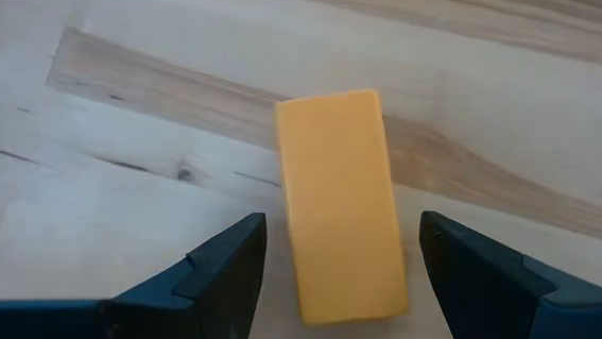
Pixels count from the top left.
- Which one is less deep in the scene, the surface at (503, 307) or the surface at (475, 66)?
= surface at (503, 307)
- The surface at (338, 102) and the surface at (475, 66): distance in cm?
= 6.1
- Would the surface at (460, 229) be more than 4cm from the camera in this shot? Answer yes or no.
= Yes
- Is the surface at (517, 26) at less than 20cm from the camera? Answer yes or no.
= Yes
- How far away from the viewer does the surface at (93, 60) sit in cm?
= 13.8
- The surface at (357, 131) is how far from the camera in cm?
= 9.4
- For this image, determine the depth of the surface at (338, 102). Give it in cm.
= 9.5
